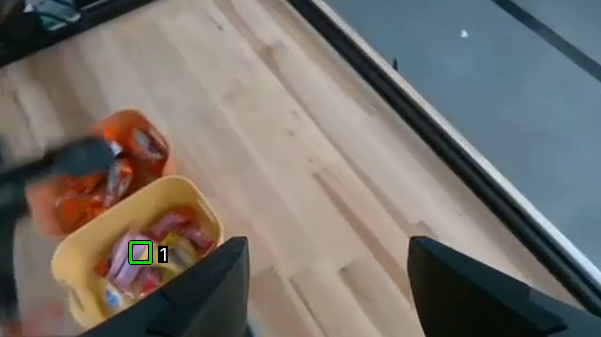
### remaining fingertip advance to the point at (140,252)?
282 mm.

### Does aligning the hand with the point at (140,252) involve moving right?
No.

